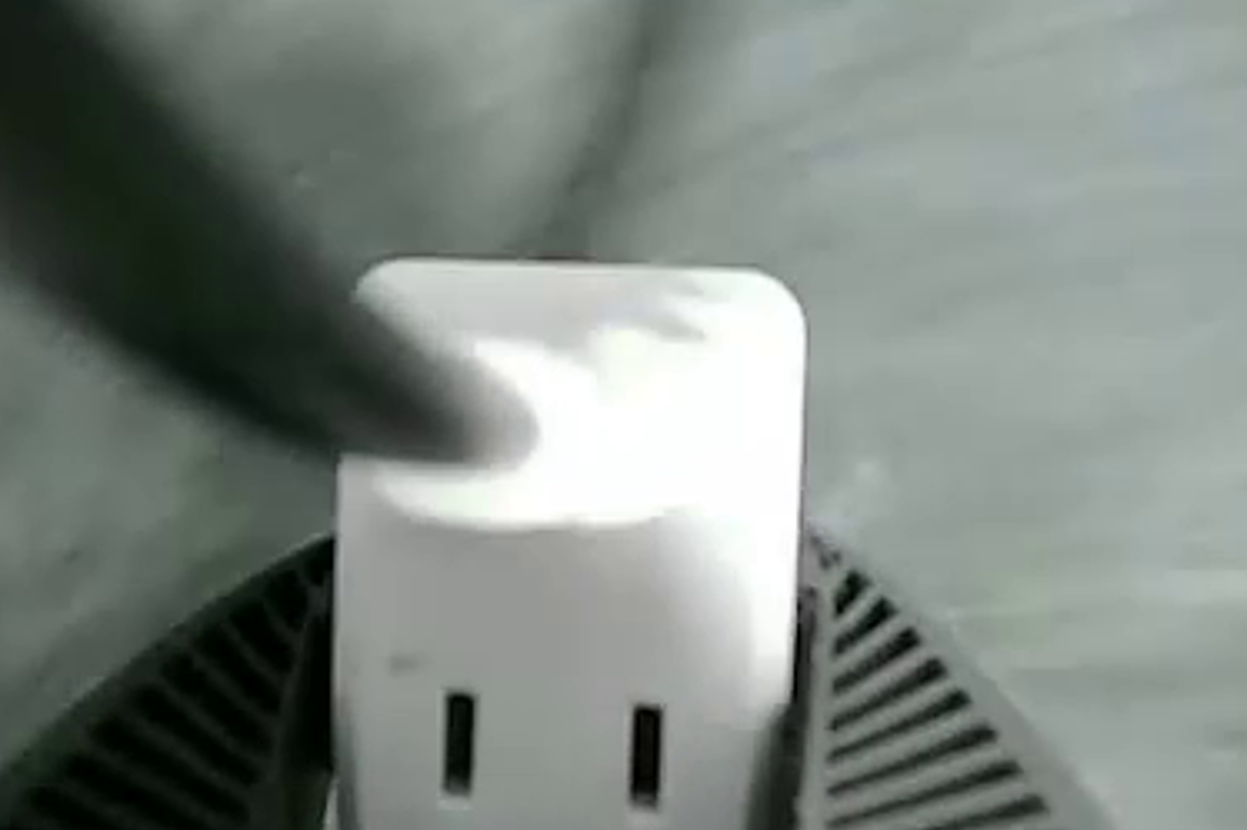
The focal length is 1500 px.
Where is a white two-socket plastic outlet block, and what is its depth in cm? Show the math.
Position in the image: (561, 615)
Edge pixels: (334, 666), (787, 686)
Size in the image = √((787 - 334)² + (686 - 666)²) = 453 px
Real size ≈ 3.2 cm
Distance from the camera = focal length × real size / size in the image = 1500 × 3.2 / 453 = 10.6 cm
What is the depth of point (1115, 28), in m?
0.140
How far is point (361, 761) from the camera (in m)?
0.108
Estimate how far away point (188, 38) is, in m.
0.162
